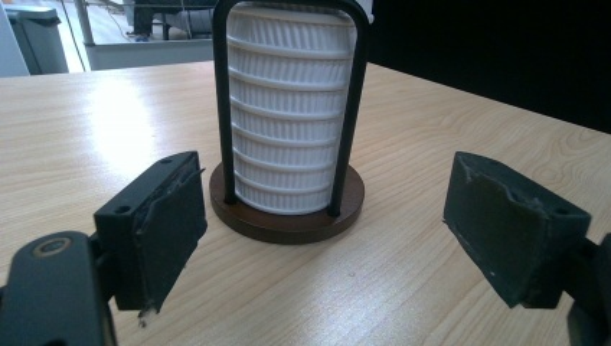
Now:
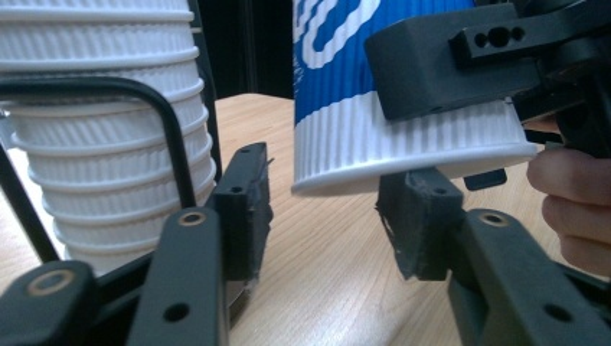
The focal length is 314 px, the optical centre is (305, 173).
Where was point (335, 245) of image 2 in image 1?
[430, 193]
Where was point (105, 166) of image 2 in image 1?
[301, 69]
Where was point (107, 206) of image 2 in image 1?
[290, 105]
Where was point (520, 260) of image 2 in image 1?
on the gripper
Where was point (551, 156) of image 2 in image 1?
out of view
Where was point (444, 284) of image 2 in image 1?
hidden
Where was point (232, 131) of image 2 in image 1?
hidden
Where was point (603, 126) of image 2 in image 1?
out of view
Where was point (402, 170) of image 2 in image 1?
moved
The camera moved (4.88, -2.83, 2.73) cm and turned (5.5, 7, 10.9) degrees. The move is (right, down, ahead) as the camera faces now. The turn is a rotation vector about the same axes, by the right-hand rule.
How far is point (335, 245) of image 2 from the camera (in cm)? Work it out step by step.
Match in image 1: (430, 193)
Lens distortion: small
Corrected for the turn = (430, 193) rotated by (-5.5, -7, -10.9) degrees = (393, 202)
Disparity in x = 393 - 335 = 58 px
Pixels from centre = 393 - 305 = 88 px
Depth = (focal length * move right - pixels from centre * move ahead) / disparity = (314 * 4.88 - 88 * 2.73) / 58 = (1532.32 - 240.24) / 58 = 1292.08 / 58 = 22.3 cm
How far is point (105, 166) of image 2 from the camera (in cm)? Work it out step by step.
Match in image 1: (301, 69)
Lens distortion: small
Corrected for the turn = (301, 69) rotated by (-5.5, -7, -10.9) degrees = (247, 106)
Disparity in x = 247 - 105 = 142 px
Pixels from centre = 247 - 305 = -58 px
Depth = (focal length * move right - pixels from centre * move ahead) / disparity = (314 * 4.88 - (-58) * 2.73) / 142 = (1532.32 - (-158.34)) / 142 = 1690.66 / 142 = 11.9 cm
